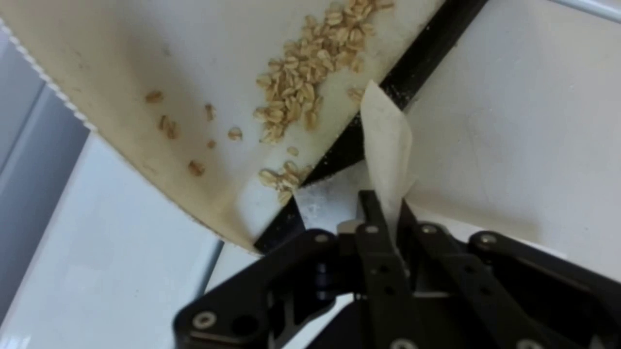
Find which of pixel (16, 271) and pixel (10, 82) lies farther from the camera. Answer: Pixel (16, 271)
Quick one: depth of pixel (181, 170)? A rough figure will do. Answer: Roughly 7 inches
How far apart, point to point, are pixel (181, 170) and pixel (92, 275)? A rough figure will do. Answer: Roughly 3 inches
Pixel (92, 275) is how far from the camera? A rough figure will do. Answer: Roughly 7 inches
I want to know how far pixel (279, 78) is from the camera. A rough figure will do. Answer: Roughly 7 inches
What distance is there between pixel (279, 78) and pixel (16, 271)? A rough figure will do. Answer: Roughly 9 inches
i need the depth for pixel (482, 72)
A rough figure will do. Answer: Roughly 7 inches
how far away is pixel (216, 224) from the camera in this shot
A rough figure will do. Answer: Roughly 7 inches
